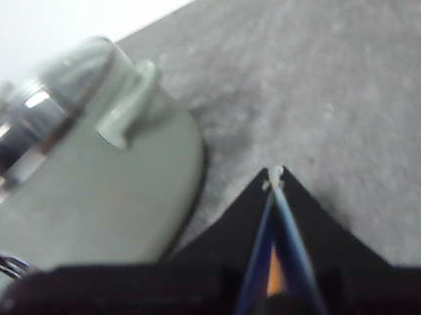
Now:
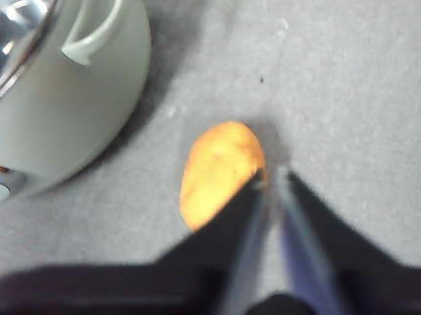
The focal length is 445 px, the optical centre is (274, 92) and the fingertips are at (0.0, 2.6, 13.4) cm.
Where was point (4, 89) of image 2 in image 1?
[30, 170]
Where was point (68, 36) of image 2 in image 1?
[103, 117]
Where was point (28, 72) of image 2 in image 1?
[59, 150]
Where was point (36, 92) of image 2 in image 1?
[70, 167]
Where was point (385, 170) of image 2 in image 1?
out of view
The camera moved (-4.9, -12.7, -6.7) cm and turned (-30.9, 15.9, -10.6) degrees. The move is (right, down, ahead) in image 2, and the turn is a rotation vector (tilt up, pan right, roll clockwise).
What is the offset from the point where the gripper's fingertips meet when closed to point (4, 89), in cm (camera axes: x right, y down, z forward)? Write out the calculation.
In image 1: (30, 170)
Lens distortion: small
Without the rotation = (30, 170) rotated by (30.9, -15.9, 10.6) degrees = (-192, -171)
Disparity in y = -171 - 89 = -260 px
Pixels from centre = -171 - 92 = -263 px
Depth = (focal length * move down - pixels from centre * move ahead) / disparity = (445 * (-12.7) - (-263) * (-6.7)) / (-260) = (-5651.5 - 1762.1) / (-260) = -7413.6 / (-260) = 28.5 cm
Right of the camera: about -17.1 cm
Down from the camera: about -0.2 cm
From the fingertips = (right, down, depth) - fingertips = (-17.1, -0.2, 28.5) - (0.0, 2.6, 13.4) = (-17.1, -2.8, 15.1) cm
Would closing now pinch that exact spot? no
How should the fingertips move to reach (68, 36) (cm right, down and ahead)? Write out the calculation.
In image 1: (103, 117)
Lens distortion: small
Without the rotation = (103, 117) rotated by (30.9, -15.9, 10.6) degrees = (-84, -225)
Disparity in y = -225 - 36 = -261 px
Pixels from centre = -225 - 92 = -317 px
Depth = (focal length * move down - pixels from centre * move ahead) / disparity = (445 * (-12.7) - (-317) * (-6.7)) / (-261) = (-5651.5 - 2123.9) / (-261) = -7775.4 / (-261) = 29.8 cm
Right of the camera: about -13.6 cm
Down from the camera: about -3.8 cm
From the fingertips = (right, down, depth) - fingertips = (-13.6, -3.8, 29.8) - (0.0, 2.6, 13.4) = (-13.6, -6.4, 16.4) cm
Would closing now pinch that exact spot? no
